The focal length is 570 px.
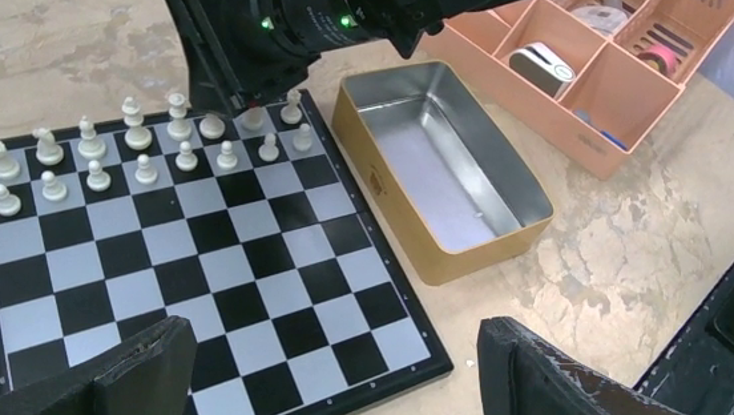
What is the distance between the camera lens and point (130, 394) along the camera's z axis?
0.106 meters

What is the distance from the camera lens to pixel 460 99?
53.6cm

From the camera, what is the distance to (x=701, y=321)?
0.482 m

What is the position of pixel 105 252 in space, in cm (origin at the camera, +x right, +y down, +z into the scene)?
(-18.0, 3.1, 39.3)

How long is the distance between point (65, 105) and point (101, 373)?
44.9cm

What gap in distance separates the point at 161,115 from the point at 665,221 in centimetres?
47.3

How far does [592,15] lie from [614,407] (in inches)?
27.50

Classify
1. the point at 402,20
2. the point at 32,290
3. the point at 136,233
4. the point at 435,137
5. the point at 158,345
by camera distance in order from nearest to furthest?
the point at 158,345, the point at 402,20, the point at 32,290, the point at 136,233, the point at 435,137

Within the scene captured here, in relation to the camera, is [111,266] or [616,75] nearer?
[111,266]

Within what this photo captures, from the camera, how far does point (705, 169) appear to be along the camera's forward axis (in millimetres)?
606

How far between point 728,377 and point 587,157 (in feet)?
0.750

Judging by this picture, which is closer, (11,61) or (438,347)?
(438,347)

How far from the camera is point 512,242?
45.2cm

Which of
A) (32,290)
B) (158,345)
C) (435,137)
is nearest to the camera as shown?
(158,345)

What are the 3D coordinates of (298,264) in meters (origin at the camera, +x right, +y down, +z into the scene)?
(-0.050, 0.042, 0.420)

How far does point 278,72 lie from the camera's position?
375 mm

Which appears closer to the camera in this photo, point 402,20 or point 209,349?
point 402,20

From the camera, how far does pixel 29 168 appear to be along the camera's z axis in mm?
420

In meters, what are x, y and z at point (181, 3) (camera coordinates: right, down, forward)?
(-0.112, -0.123, 0.350)

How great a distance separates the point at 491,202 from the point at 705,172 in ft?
0.881

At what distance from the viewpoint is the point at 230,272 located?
405mm

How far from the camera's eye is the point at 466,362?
16.52 inches

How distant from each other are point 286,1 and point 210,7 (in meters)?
0.060
